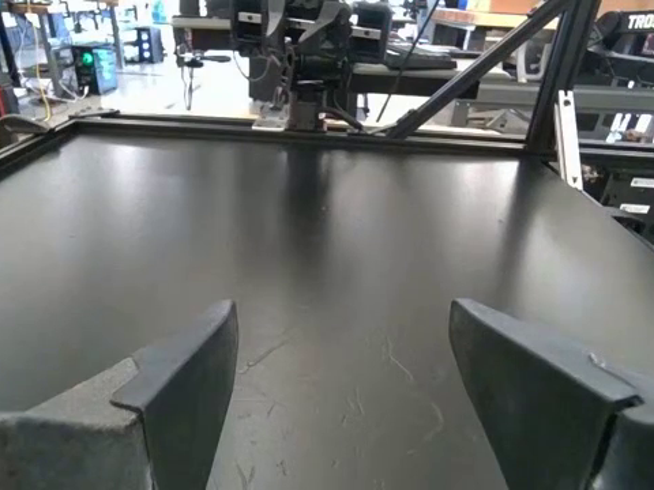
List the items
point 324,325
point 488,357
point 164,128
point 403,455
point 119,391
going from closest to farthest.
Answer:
1. point 119,391
2. point 488,357
3. point 403,455
4. point 324,325
5. point 164,128

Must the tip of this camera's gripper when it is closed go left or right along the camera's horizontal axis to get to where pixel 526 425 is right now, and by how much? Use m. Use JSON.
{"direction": "right", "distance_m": 0.031}

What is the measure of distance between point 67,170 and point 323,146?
35.7 centimetres

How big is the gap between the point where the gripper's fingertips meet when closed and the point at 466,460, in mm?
161

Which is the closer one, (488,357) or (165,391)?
(165,391)

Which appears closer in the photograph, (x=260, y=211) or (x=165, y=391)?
(x=165, y=391)

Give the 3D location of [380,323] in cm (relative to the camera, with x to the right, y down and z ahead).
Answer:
(3.8, 5.6, 31.8)

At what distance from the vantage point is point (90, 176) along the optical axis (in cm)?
52.2

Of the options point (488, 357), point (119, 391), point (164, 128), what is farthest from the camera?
point (164, 128)

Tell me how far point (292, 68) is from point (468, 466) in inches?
21.45

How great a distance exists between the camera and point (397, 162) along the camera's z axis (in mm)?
636

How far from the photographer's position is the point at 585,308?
35.4 cm

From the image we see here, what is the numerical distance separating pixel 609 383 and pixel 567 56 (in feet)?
2.376

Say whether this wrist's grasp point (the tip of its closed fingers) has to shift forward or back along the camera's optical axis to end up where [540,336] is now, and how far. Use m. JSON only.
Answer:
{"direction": "back", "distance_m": 0.024}

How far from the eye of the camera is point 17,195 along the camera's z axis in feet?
1.530

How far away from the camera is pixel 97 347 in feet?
0.900

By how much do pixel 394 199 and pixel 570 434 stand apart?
18.19 inches

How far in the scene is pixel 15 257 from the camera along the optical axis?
0.358m

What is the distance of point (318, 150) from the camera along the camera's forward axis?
666 mm

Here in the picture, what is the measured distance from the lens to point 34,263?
0.352m

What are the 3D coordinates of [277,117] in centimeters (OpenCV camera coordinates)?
(-8.2, -20.7, 71.6)

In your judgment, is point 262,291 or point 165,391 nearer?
point 165,391

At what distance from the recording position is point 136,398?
58 millimetres

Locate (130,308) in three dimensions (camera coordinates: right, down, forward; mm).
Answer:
(-143, 46, 312)

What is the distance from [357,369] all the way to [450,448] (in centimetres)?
7.0

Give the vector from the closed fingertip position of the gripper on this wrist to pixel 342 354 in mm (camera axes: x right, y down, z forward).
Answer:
(6, 51, 178)

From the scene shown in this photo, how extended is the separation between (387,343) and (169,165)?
40.6 cm
